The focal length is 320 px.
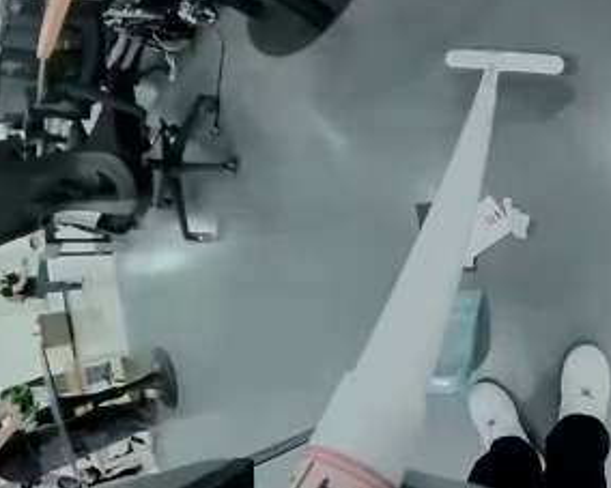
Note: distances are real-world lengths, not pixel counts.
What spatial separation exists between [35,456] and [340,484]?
229.3cm

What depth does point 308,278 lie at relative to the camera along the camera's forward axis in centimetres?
107.3

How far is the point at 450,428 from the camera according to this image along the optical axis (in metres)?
0.724

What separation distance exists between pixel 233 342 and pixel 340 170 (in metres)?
0.865

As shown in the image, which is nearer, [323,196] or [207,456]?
[323,196]

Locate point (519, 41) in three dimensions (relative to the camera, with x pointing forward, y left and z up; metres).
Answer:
(0.655, -0.502, 0.496)

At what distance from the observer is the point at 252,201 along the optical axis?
1.268m

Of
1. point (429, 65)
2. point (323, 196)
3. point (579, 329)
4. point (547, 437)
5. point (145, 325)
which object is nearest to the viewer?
point (547, 437)

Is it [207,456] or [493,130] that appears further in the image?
[207,456]

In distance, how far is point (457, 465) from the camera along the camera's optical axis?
697mm

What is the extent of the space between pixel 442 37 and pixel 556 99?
338 millimetres

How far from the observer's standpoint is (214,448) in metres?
1.510

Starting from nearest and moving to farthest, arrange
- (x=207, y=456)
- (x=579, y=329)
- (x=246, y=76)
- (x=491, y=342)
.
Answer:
(x=579, y=329), (x=491, y=342), (x=246, y=76), (x=207, y=456)

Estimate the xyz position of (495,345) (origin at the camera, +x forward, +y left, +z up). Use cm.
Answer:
(67.3, -44.7, -22.3)

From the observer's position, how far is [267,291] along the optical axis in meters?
1.210

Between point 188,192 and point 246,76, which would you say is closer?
point 246,76

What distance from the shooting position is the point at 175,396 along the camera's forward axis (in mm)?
1785

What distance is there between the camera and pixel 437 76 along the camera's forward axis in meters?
0.794

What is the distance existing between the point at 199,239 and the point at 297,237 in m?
0.583

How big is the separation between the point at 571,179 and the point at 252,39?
126.5 cm

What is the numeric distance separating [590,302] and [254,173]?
1.130 meters

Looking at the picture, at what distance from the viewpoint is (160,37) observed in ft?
5.063

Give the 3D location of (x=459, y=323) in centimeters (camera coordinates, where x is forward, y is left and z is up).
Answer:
(72.5, -37.2, -18.3)
